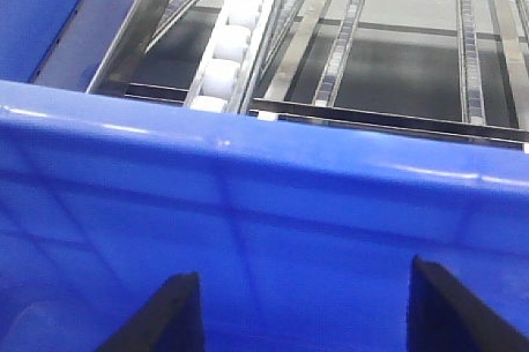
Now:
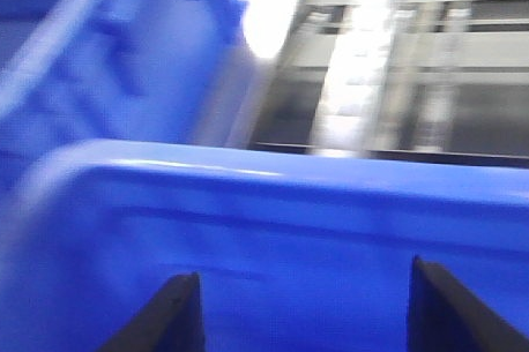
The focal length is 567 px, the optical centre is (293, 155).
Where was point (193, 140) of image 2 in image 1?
[42, 76]
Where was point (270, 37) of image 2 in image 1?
out of view
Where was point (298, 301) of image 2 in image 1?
[144, 271]
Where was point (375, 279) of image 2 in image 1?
[230, 251]
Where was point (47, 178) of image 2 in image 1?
out of view
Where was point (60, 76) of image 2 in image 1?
out of view
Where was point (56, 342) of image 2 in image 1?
out of view
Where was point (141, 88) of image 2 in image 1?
out of view
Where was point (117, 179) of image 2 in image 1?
out of view
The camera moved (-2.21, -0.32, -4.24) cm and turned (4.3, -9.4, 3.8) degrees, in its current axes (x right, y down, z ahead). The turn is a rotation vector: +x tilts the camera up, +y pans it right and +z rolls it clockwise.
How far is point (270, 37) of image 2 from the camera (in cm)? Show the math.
Match in image 1: out of view, so can't triangulate
Depth ≈ 51.3 cm
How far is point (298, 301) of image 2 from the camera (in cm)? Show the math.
Match in image 1: (144, 271)
Lens distortion: small
With the camera's turn undone = (144, 271) rotated by (-4.3, 9.4, -3.8) degrees = (248, 319)
Disparity in x = 248 − 298 = -50 px
Pixels from centre = 248 − 293 = -45 px
Depth = (focal length × move right − pixels from centre × move ahead) ÷ disparity = (567 × (-2.21) − (-45) × (-4.24)) ÷ (-50) = (-1253.07 − 190.8) ÷ (-50) = -1443.87 ÷ (-50) = 28.9 cm
